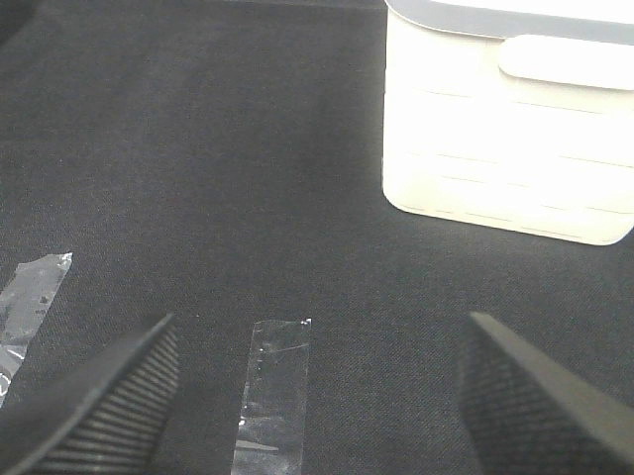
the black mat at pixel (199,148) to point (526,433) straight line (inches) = 17.9
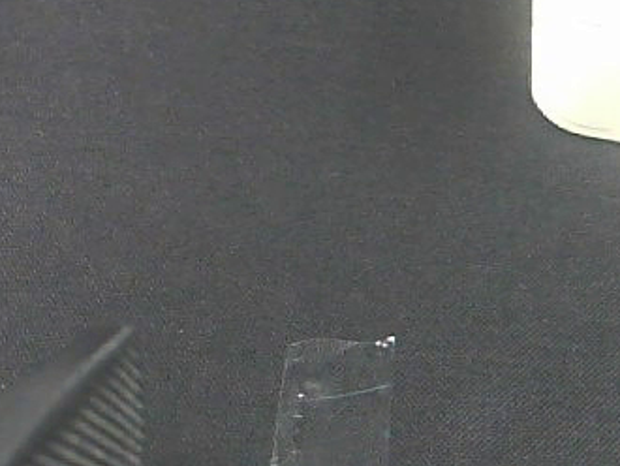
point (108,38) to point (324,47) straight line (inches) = 4.4
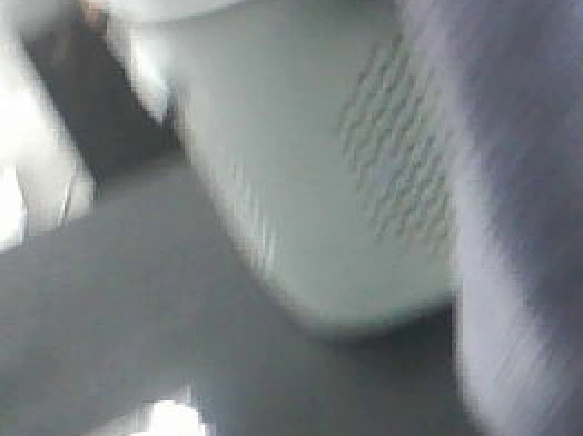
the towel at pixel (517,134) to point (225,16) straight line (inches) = 7.7
